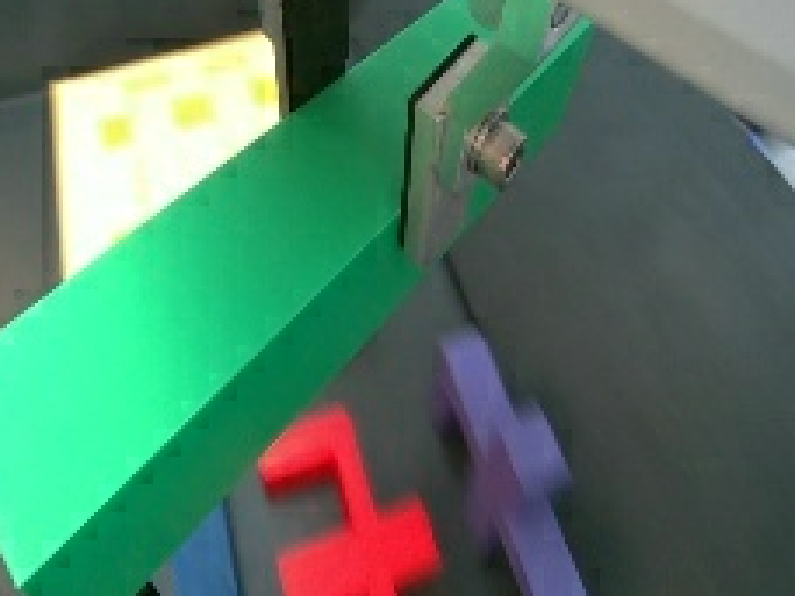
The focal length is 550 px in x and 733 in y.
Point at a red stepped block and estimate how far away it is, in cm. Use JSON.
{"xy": [353, 569], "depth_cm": 34.5}
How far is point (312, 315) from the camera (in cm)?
12.6
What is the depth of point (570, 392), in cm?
39.5
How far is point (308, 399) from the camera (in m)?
0.144
